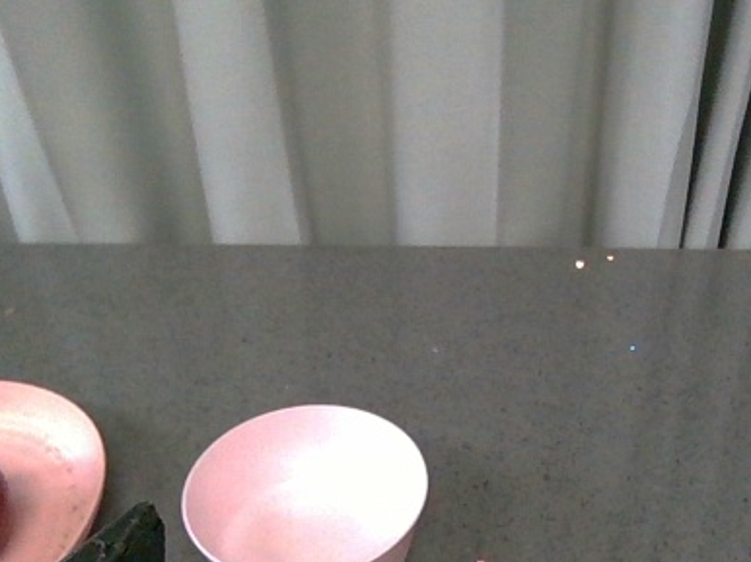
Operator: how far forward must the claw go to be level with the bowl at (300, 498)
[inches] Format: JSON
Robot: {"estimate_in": 10.2}
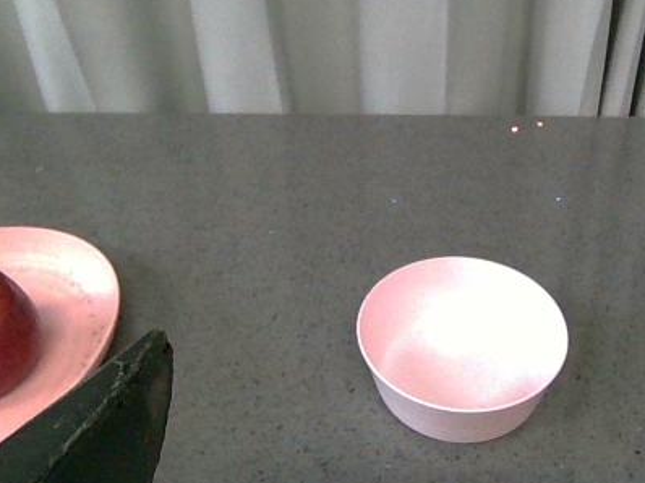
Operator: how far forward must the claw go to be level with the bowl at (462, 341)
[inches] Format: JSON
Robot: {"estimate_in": 9.7}
